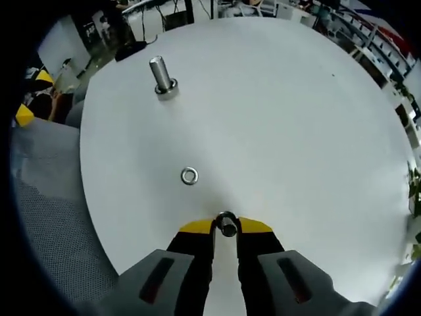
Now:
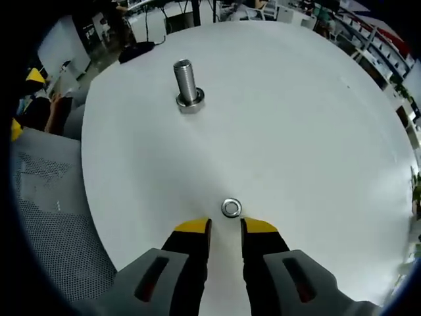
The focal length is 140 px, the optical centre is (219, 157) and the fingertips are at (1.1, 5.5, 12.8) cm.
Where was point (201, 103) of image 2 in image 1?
[175, 91]
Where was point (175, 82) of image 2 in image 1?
[152, 75]
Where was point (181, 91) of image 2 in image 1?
[157, 82]
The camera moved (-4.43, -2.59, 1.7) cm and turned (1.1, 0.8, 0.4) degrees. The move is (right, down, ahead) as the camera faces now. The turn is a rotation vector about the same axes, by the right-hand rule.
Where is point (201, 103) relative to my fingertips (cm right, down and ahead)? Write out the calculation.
In image 1: (175, 91)
Lens distortion: too large to triangulate
Depth ~ 15.8 cm
Right of the camera ~ -2.2 cm
Down from the camera ~ -6.5 cm
Offset = (right, down, depth) - fingertips = (-2.2, -6.5, 15.8) - (1.1, 5.5, 12.8) = (-3.3, -12.0, 3.0) cm
Would closing now pinch that exact spot? no
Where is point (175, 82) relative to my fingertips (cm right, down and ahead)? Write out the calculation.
In image 1: (152, 75)
Lens distortion: too large to triangulate
Depth ~ 19.2 cm
Right of the camera ~ -7.1 cm
Down from the camera ~ -12.0 cm
Offset = (right, down, depth) - fingertips = (-7.1, -12.0, 19.2) - (1.1, 5.5, 12.8) = (-8.2, -17.5, 6.4) cm
Would closing now pinch that exact spot? no
